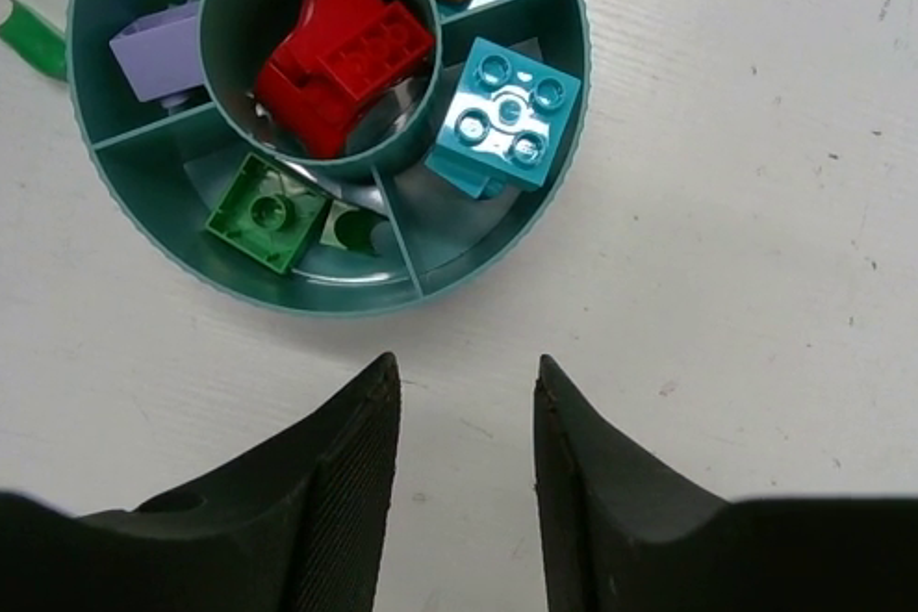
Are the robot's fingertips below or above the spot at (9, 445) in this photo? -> above
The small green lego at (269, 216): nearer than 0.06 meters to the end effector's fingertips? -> no
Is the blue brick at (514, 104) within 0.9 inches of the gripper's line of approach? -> yes
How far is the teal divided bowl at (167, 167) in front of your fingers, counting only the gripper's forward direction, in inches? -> 4.4 inches
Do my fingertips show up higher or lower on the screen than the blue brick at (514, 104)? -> lower
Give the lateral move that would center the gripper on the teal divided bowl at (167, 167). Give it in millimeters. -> 110 millimeters left
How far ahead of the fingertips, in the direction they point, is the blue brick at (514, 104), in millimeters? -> 81 millimeters
